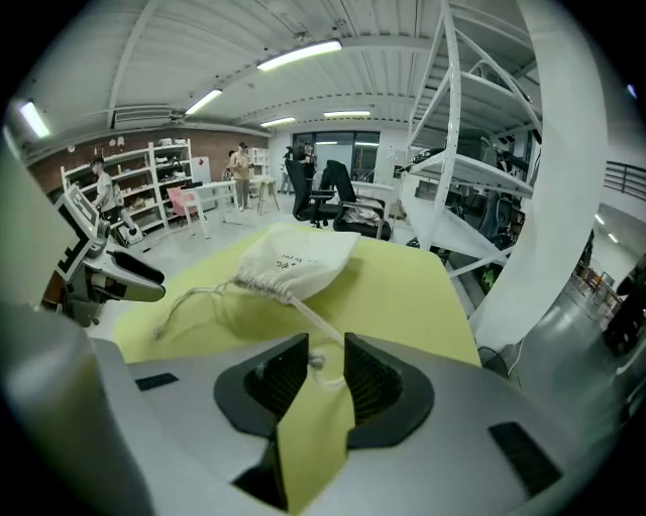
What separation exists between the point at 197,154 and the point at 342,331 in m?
5.841

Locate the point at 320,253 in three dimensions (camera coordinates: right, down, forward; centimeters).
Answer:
(-0.6, -1.5, 30.9)

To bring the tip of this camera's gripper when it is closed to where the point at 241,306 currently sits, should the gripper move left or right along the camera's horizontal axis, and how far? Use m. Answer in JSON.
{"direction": "left", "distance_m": 0.132}

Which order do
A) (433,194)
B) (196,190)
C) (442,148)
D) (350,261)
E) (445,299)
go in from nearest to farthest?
(445,299) < (350,261) < (442,148) < (196,190) < (433,194)

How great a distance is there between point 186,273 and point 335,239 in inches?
14.80

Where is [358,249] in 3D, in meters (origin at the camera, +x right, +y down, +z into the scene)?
(0.100, -0.032, 0.429)

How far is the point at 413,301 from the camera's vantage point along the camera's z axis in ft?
0.855

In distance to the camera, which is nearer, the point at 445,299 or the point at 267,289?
the point at 267,289

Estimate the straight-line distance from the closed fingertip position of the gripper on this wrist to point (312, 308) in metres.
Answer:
0.143

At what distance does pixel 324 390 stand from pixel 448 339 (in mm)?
204

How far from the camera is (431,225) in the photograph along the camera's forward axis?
0.603 m

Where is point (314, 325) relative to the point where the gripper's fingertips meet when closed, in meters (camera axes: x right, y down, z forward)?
(-0.007, 0.043, 0.110)

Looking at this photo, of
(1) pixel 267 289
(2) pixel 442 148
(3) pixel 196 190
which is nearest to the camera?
(1) pixel 267 289

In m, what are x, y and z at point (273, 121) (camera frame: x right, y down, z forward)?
(-1.562, -4.314, 3.624)

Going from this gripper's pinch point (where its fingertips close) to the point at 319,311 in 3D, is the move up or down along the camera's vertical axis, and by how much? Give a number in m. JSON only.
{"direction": "down", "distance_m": 0.030}

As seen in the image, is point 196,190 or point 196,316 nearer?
point 196,316

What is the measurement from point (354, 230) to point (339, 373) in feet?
4.012

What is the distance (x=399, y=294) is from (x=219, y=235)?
276.0 centimetres

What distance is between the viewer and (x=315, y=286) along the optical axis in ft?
0.802

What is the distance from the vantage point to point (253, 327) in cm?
20.7

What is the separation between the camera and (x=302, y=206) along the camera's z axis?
5.573ft

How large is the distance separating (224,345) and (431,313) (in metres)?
0.338

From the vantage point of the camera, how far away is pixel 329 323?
22.3 cm

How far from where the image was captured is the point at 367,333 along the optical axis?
0.209 metres

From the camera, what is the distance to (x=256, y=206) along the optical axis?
3.983m

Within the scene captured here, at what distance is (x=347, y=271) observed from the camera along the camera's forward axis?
13.38 inches
